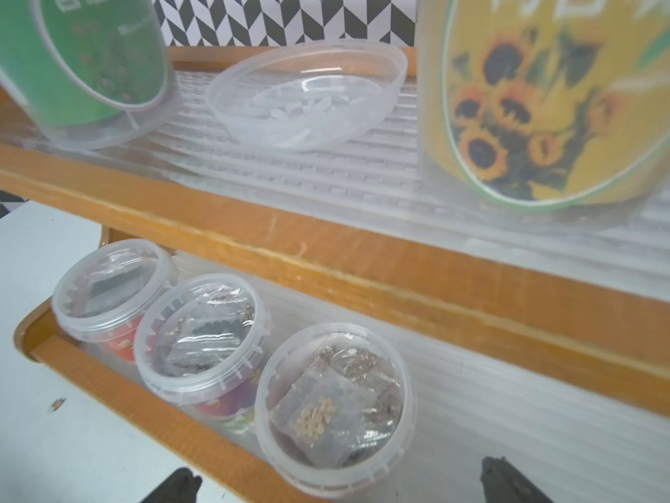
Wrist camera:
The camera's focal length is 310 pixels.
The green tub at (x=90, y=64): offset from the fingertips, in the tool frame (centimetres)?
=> 8.6 centimeters to the left, then 10.7 centimeters up, then 7.8 centimeters forward
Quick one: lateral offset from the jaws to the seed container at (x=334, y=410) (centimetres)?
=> 0.7 centimeters to the right
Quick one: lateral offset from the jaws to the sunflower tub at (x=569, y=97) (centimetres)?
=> 4.3 centimeters to the right
